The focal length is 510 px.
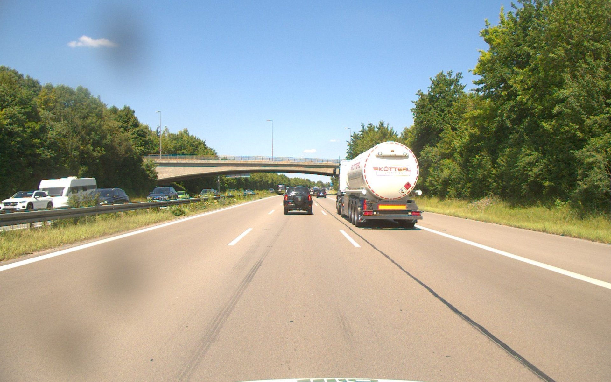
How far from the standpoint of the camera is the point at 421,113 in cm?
5572

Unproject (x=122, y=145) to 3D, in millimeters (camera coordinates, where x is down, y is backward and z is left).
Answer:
(-6214, -78921, 28798)

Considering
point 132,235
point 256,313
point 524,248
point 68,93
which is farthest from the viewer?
point 68,93

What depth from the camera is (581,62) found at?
29.9 meters

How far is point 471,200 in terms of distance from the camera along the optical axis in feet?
136

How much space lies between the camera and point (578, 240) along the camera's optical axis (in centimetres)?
1655

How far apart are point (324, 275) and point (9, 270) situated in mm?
5780

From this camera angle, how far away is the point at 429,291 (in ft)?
26.0

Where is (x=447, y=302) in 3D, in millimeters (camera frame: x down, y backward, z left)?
(1493, -7007, -1864)

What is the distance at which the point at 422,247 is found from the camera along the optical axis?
13810 mm

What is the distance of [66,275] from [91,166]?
6860 cm

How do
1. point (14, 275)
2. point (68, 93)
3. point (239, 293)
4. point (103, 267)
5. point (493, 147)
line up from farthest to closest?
point (68, 93) → point (493, 147) → point (103, 267) → point (14, 275) → point (239, 293)

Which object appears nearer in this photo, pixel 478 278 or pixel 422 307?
pixel 422 307

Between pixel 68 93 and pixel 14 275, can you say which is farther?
pixel 68 93

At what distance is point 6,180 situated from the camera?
52.7 metres

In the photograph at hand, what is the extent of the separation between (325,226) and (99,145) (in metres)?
59.9

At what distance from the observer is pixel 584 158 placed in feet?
77.3

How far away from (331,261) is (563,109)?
2108 centimetres

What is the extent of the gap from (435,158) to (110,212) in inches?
1589

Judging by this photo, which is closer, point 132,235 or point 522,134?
point 132,235

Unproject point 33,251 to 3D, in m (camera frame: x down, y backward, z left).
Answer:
(1.41, -11.93, 6.43)

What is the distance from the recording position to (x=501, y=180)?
1451 inches

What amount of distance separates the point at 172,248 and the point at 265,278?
4922 millimetres
